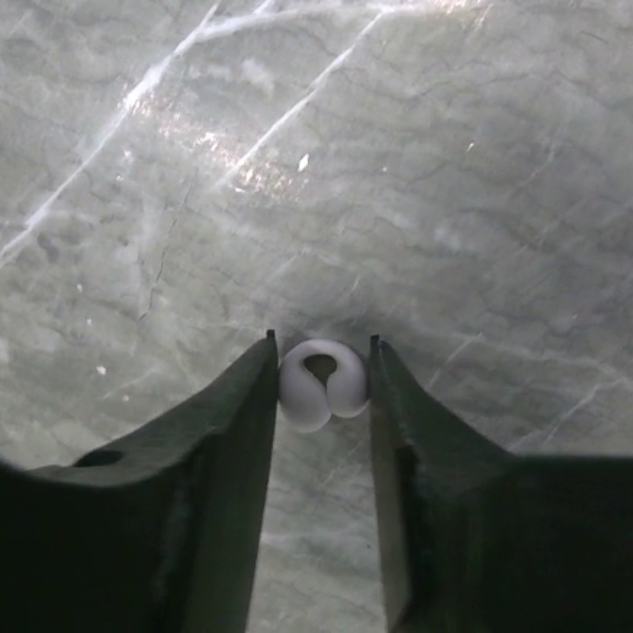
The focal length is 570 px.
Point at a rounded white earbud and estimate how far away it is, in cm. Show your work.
Pixel: (307, 404)
Endpoints: (323, 340), (323, 426)
Apparent span = 426 - 340 = 86 px
Actual span ≈ 2.3 cm
Depth = focal length * actual span / apparent span = 570 * 2.3 / 86 = 15.2 cm
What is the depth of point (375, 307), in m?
0.148
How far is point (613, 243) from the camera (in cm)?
13.2
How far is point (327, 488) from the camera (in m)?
0.169
